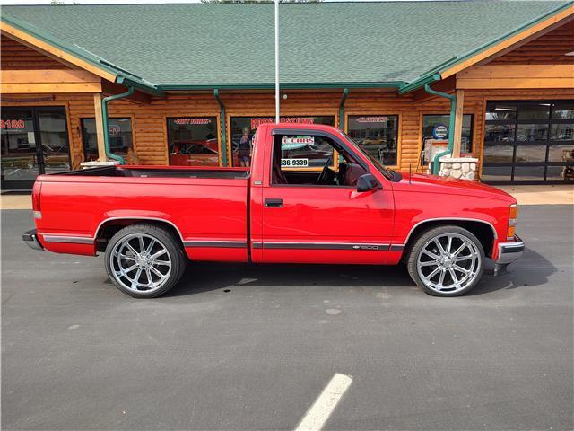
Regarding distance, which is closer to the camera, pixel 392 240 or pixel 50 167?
pixel 392 240

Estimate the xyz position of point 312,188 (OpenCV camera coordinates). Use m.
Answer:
(0.27, -0.29, 4.19)

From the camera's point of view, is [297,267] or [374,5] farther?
[374,5]

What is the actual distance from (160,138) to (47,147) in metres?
3.83

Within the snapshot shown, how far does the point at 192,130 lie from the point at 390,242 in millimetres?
10559

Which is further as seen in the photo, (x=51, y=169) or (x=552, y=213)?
(x=51, y=169)

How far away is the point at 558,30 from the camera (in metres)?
10.3

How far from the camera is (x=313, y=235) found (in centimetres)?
422

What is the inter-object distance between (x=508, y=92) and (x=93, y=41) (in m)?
14.3

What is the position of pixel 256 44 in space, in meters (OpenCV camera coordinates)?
(-1.13, -6.25, 14.66)

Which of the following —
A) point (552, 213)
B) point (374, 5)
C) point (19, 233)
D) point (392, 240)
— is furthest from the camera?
point (374, 5)

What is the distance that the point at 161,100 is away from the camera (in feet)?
43.0

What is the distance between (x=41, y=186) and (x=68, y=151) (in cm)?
1057

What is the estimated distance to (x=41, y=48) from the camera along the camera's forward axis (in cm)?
947

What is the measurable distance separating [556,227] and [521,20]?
11.0 metres

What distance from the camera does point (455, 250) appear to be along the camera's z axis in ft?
14.3

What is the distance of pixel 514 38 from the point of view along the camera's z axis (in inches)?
372

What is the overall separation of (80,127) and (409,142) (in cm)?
1096

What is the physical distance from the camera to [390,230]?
165 inches

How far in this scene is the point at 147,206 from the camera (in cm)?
418

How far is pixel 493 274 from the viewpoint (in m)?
4.32

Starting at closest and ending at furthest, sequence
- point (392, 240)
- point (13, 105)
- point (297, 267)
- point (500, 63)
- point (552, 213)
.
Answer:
point (392, 240) → point (297, 267) → point (552, 213) → point (500, 63) → point (13, 105)

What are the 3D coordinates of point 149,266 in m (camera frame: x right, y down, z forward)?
(-1.48, 0.54, 4.31)
